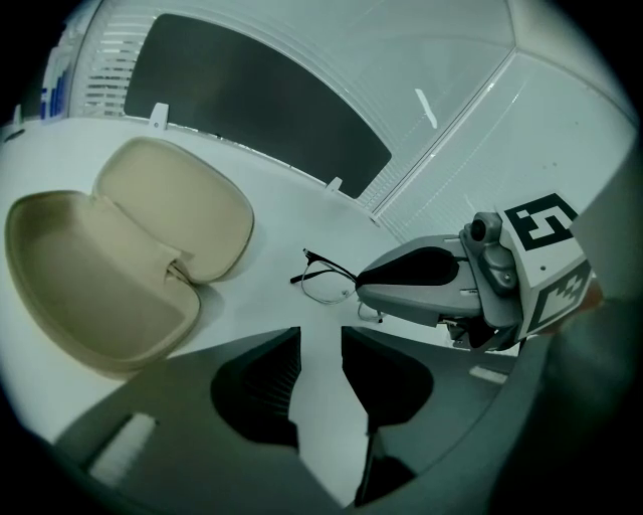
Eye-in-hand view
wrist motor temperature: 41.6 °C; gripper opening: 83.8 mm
Q: Depth to point (246, 155), please. In centimeters, please. Leave out the unit.
A: 31.4
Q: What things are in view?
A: Open beige case, glasses, two grippers, dark panel, white table
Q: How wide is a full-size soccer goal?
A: About 7.32 metres (24 feet)
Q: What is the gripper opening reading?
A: 83.8 mm
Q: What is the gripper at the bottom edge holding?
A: Nothing, its jaws are empty
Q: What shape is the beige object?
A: It has two rounded halves, opened like a clamshell.
Q: Looking at this photo, what's the depth of the white table seen at (285, 216)? In centimeters, please. Leave out the unit.
A: 22.7
